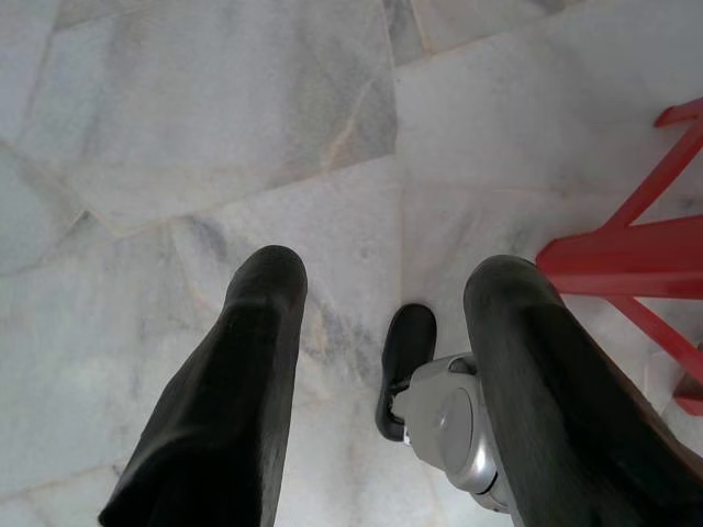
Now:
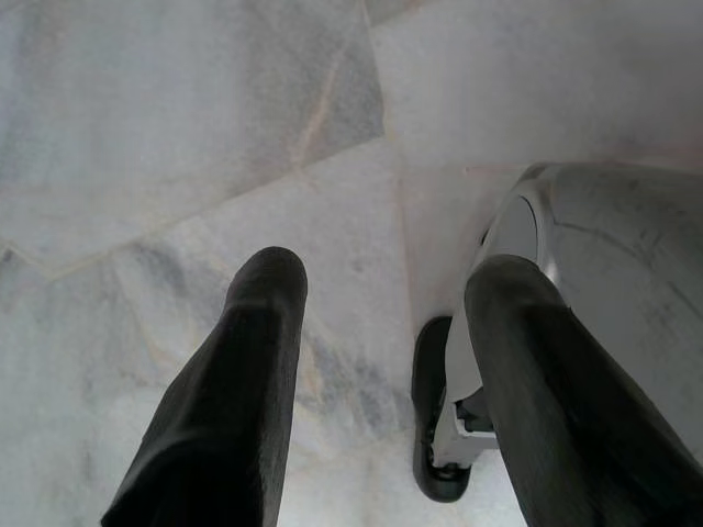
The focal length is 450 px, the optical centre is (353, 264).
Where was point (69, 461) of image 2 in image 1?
[121, 382]
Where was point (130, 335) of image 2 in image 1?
[178, 288]
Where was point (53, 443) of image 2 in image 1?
[109, 366]
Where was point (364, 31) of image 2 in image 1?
[388, 69]
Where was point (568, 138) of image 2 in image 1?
[536, 172]
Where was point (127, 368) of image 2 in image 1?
[174, 314]
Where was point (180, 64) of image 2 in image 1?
[240, 77]
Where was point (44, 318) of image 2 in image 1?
[110, 268]
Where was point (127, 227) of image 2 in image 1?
[185, 203]
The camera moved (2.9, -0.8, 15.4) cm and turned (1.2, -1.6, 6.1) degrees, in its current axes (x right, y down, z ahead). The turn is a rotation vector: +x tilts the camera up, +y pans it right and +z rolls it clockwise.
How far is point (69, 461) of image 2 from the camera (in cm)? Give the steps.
Match in image 1: (121, 382)
Lens distortion: small
Without the rotation = (121, 382) rotated by (-1.2, 1.6, -6.1) degrees = (149, 414)
Shift in x = 149 - 69 = 80 px
Pixels from centre = 149 - 353 = -204 px
Depth = (focal length · move right - pixels from centre · move ahead) / shift = (450 · 2.9 - (-204) · 15.4) / 80 = (1305 - (-3141.6)) / 80 = 4446.6 / 80 = 55.6 cm
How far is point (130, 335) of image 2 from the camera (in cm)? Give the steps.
Match in image 1: (178, 288)
Lens distortion: small
Without the rotation = (178, 288) rotated by (-1.2, 1.6, -6.1) degrees = (196, 315)
Shift in x = 196 - 130 = 66 px
Pixels from centre = 196 - 353 = -157 px
Depth = (focal length · move right - pixels from centre · move ahead) / shift = (450 · 2.9 - (-157) · 15.4) / 66 = (1305 - (-2417.8)) / 66 = 3722.8 / 66 = 56.4 cm
